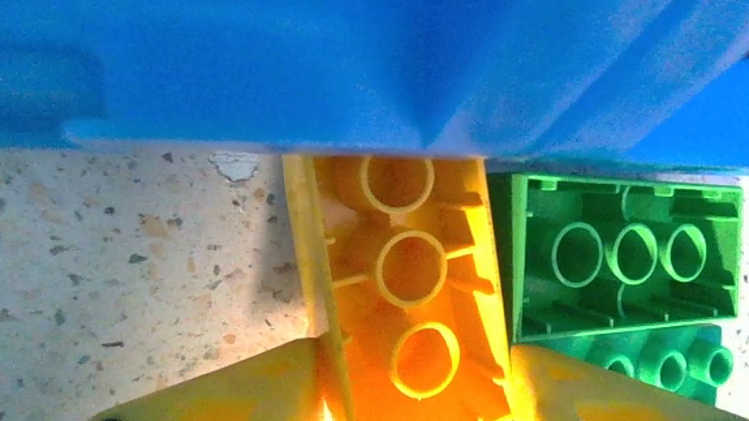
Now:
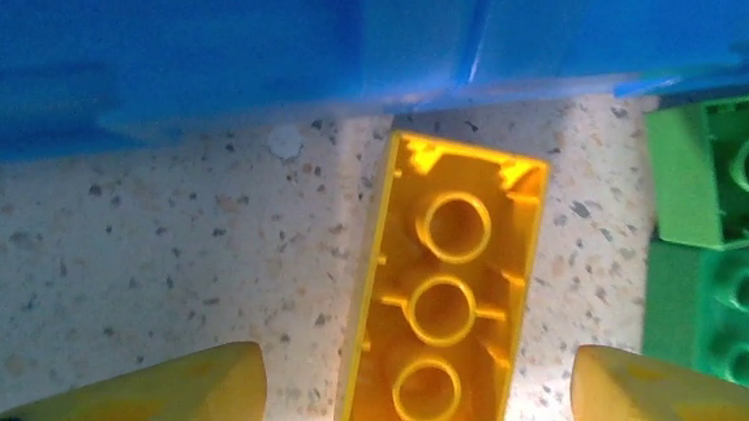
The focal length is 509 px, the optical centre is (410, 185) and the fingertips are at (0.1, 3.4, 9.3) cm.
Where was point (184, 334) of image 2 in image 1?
[68, 384]
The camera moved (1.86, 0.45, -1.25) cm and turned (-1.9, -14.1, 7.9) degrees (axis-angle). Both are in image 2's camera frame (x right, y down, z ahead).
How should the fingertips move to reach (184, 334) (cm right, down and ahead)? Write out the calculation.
In image 1: (68, 384)
Lens distortion: small
Corrected for the turn = (68, 384) rotated by (1.9, 14.1, -7.9) degrees = (254, 375)
Parallax in x = 254 - 184 = 70 px
Pixels from centre = 254 - 410 = -156 px
Depth = (focal length × move right - pixels from centre × move ahead) / parallax = (509 × 1.86 - (-156) × (-1.25)) / 70 = (946.74 - 195) / 70 = 751.74 / 70 = 10.7 cm
Right of the camera = (x - centre x) × depth / focal length = (184 - 410) × 10.7 / 509 = -4.8 cm
Down from the camera = (y - centre y) × depth / focal length = (334 - 185) × 10.7 / 509 = 3.1 cm
From the fingertips = (right, down, depth) - fingertips = (-4.8, 3.1, 10.7) - (0.1, 3.4, 9.3) = (-4.9, -0.3, 1.4) cm
Between the fingers? maybe
